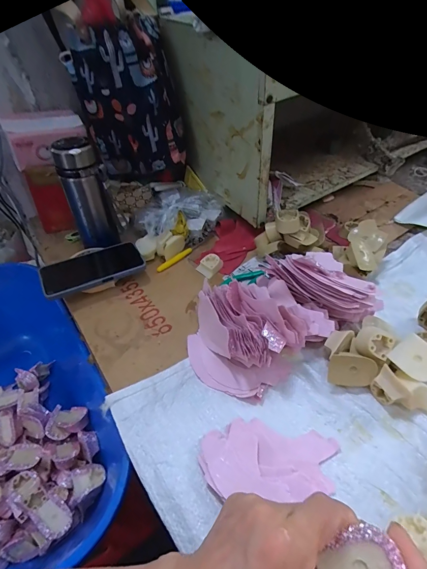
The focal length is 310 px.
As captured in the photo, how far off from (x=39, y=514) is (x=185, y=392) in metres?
0.295

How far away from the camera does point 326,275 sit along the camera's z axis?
0.429 m

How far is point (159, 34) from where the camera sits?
0.552 m

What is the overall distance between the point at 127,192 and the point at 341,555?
62.6 centimetres

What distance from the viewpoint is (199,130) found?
60.7 cm

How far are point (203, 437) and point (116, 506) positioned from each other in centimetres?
13.6

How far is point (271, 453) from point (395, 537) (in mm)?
160

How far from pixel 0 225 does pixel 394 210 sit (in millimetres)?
1433

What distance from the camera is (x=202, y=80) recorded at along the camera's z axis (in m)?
0.518

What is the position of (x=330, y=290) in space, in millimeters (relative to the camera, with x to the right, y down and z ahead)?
(154, 8, 414)

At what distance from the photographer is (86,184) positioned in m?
0.512

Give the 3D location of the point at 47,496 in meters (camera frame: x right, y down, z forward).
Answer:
(-0.250, 0.319, 0.473)

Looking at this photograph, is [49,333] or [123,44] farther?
[49,333]

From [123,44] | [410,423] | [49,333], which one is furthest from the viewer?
[49,333]

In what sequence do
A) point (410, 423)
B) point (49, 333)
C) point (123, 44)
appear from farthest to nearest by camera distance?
point (49, 333)
point (123, 44)
point (410, 423)

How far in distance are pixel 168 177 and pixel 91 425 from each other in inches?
19.11

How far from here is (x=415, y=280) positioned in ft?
1.677

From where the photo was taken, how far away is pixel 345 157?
0.709 metres

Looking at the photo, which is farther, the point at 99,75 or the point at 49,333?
the point at 49,333

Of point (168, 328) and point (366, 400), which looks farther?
point (168, 328)

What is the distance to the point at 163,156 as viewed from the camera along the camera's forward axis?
1.953ft

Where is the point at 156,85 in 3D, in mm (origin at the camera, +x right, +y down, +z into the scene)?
(-96, -333, 526)

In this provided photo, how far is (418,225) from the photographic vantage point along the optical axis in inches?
23.88
